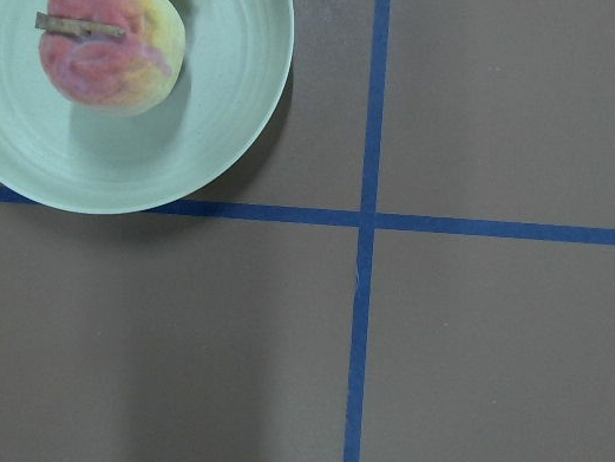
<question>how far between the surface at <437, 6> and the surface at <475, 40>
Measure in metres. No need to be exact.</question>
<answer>about 0.03 m</answer>
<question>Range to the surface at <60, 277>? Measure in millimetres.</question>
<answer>about 356 mm</answer>
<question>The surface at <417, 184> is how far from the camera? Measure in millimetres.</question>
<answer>about 363 mm</answer>
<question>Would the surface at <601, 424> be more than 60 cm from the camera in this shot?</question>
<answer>nope</answer>
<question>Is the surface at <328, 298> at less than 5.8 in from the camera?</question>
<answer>nope</answer>
